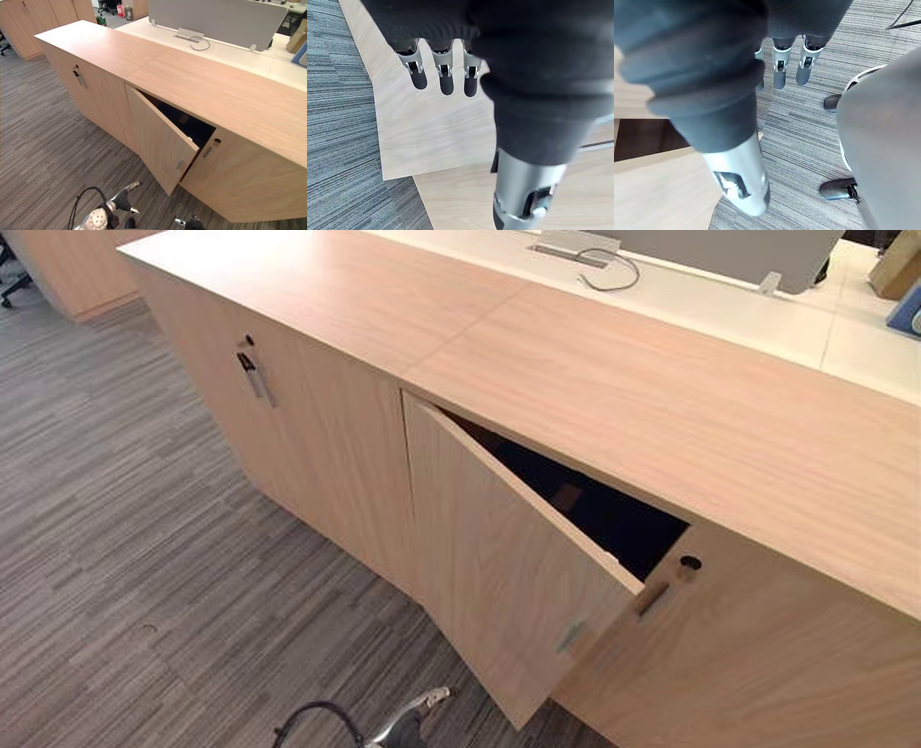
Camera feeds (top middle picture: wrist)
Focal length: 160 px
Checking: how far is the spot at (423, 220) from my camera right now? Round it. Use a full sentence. The range from the camera to the spot at (423, 220) is 27 inches.
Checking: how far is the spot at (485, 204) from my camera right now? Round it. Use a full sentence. The range from the camera to the spot at (485, 204) is 20 inches.
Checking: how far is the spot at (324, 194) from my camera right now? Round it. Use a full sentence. The range from the camera to the spot at (324, 194) is 19 inches.
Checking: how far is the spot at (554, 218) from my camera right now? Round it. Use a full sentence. The range from the camera to the spot at (554, 218) is 16 inches.
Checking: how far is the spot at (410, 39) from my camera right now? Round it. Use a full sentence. The range from the camera to the spot at (410, 39) is 3 inches.
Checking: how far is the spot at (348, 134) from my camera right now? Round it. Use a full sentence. The range from the camera to the spot at (348, 134) is 24 inches.
